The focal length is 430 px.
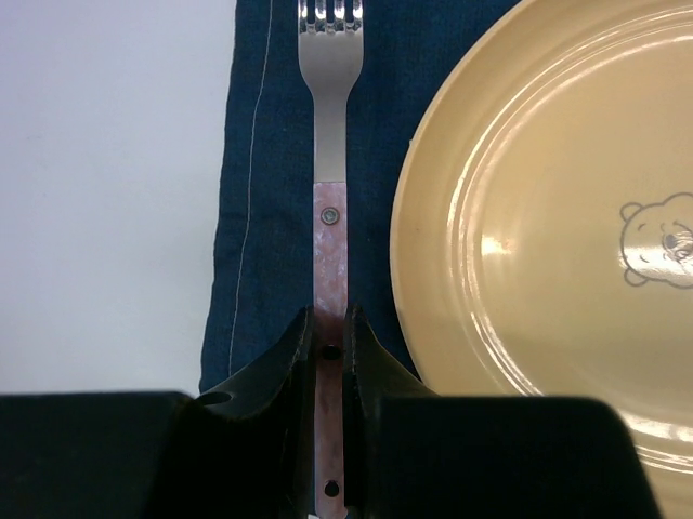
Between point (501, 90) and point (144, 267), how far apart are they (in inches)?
8.00

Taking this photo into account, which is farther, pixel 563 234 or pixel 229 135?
pixel 229 135

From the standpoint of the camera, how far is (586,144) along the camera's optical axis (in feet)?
0.506

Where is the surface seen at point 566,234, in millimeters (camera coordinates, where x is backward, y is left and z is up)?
(-157, -80, 10)

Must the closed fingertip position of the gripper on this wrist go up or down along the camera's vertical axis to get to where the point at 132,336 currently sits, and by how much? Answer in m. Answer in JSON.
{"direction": "down", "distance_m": 0.024}

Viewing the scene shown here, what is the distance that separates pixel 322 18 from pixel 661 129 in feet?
0.410

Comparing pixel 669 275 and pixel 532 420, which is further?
pixel 669 275

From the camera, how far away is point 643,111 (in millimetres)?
148

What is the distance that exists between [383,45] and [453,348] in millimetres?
132

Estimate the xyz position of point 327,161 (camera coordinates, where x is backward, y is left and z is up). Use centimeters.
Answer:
(-14.8, 0.7, 3.5)

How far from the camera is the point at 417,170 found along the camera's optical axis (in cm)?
15.9

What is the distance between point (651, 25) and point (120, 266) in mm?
273

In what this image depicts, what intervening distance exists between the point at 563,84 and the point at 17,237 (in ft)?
1.095

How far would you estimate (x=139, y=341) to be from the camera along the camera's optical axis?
242 millimetres

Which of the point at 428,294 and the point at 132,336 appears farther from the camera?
the point at 132,336

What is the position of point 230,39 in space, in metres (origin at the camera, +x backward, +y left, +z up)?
(-0.222, 0.062, 0.117)

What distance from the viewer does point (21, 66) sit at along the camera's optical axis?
0.947 ft

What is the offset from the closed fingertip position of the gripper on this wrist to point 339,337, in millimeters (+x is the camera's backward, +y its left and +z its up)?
(37, -3, -1)

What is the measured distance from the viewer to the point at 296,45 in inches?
8.03

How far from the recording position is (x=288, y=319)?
20.0cm

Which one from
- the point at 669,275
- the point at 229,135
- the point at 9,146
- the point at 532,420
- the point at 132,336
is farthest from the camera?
the point at 9,146

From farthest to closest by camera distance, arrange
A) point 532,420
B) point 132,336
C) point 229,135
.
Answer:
point 132,336
point 229,135
point 532,420

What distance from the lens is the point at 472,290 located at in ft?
0.548

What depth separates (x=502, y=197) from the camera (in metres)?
0.164

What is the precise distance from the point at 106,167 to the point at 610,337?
0.274m

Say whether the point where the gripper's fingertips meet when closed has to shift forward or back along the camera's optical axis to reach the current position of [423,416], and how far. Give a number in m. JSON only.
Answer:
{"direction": "back", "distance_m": 0.116}

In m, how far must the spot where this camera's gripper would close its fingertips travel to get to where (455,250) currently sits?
0.056
